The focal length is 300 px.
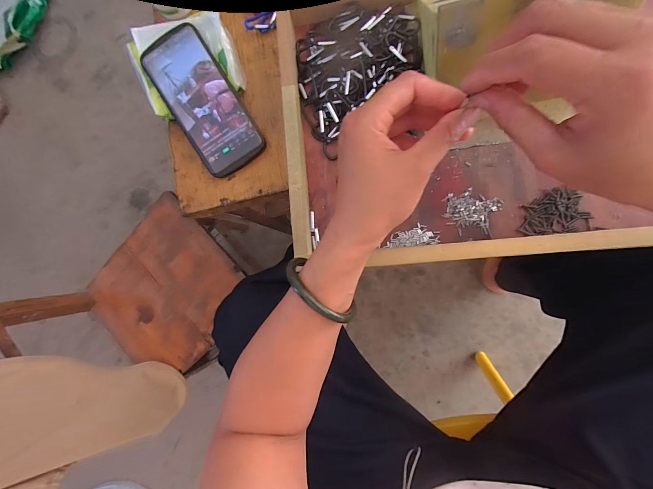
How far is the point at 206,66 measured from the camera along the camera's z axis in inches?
13.62

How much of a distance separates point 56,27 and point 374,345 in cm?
161.5

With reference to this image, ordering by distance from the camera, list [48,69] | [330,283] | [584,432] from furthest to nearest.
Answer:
1. [48,69]
2. [584,432]
3. [330,283]

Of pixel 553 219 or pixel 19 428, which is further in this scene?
pixel 19 428

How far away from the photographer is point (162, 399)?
0.543 m

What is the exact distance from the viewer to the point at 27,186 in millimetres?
995

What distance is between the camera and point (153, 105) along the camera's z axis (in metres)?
0.357

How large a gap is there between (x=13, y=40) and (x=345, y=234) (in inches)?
61.13

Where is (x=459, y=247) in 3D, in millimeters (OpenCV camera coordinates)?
(127, 3, 282)

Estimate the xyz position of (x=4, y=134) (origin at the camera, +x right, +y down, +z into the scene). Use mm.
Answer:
(-1127, -385, 1037)

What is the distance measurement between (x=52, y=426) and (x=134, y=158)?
87.7cm

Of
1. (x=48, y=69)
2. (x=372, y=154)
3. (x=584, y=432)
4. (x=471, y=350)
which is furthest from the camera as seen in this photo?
(x=48, y=69)

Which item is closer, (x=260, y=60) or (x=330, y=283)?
(x=330, y=283)

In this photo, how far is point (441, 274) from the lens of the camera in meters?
0.754

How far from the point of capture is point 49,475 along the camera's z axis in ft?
1.286

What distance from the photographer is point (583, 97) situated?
0.140 metres

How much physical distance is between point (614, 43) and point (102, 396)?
67.9 cm

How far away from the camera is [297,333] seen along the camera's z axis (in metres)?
0.238

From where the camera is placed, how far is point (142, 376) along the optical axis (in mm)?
531

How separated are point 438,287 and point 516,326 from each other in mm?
227

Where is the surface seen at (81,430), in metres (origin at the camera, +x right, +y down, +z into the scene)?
(-0.358, 0.273, 0.433)

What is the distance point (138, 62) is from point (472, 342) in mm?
843
